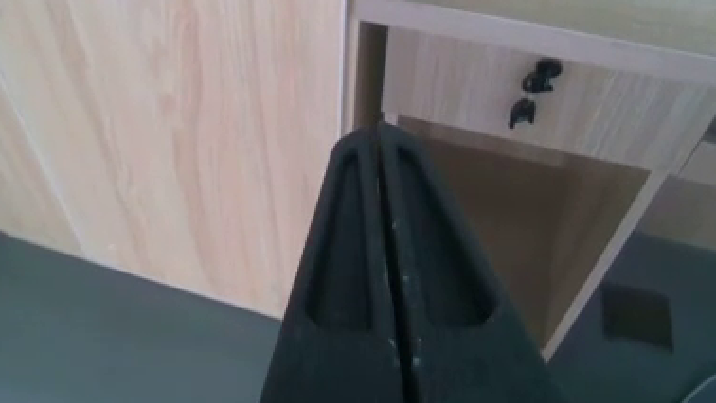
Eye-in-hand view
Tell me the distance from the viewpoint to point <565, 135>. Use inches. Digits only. 23.7
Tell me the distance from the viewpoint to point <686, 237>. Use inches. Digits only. 47.4
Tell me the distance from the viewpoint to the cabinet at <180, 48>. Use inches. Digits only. 23.6
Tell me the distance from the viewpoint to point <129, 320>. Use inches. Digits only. 38.1
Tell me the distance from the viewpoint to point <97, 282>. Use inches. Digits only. 39.4
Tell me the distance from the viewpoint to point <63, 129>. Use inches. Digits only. 28.9
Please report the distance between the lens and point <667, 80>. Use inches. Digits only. 21.1
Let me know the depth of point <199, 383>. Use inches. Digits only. 36.5
